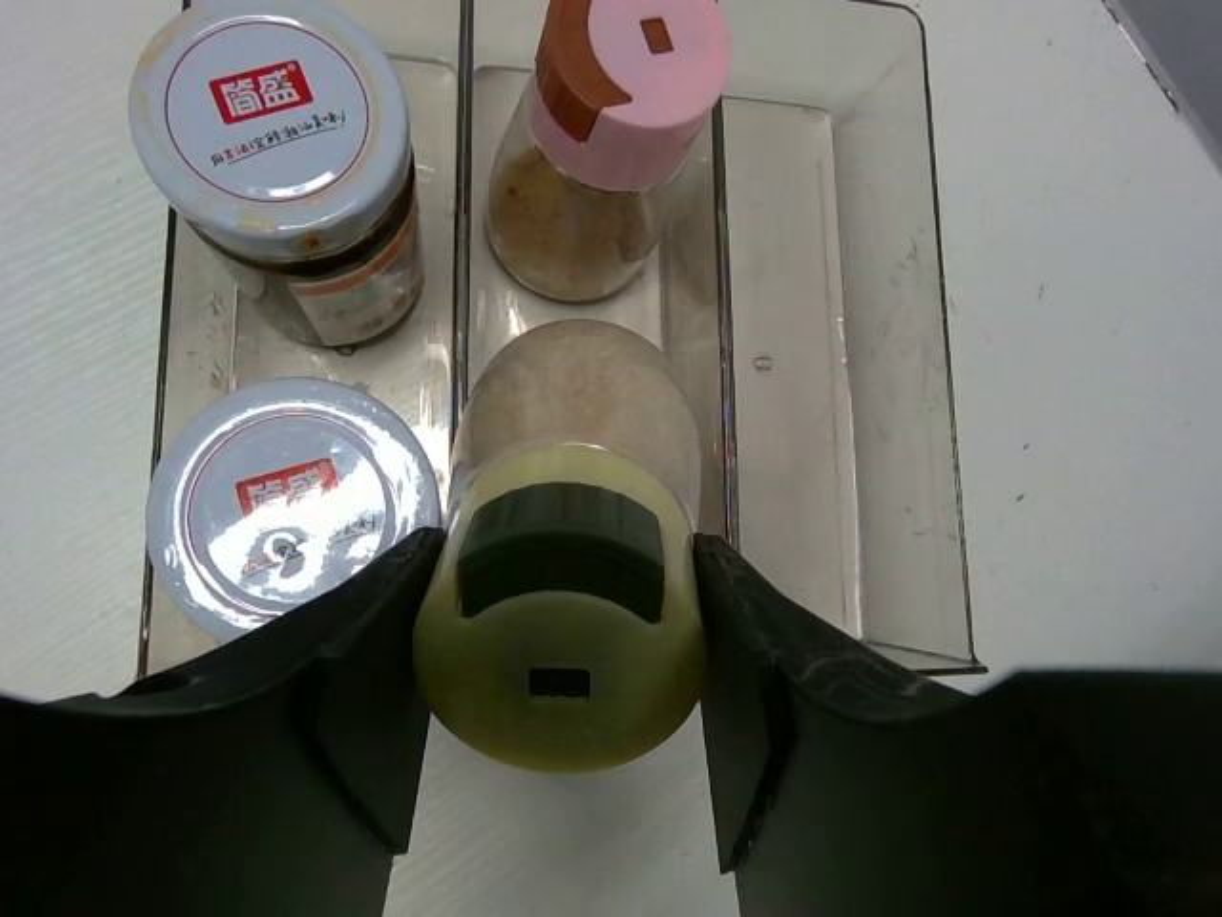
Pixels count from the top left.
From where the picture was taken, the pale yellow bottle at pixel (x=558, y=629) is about 11 centimetres away.
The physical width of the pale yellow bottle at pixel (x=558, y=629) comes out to 4 centimetres.
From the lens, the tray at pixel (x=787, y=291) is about 30 centimetres away.
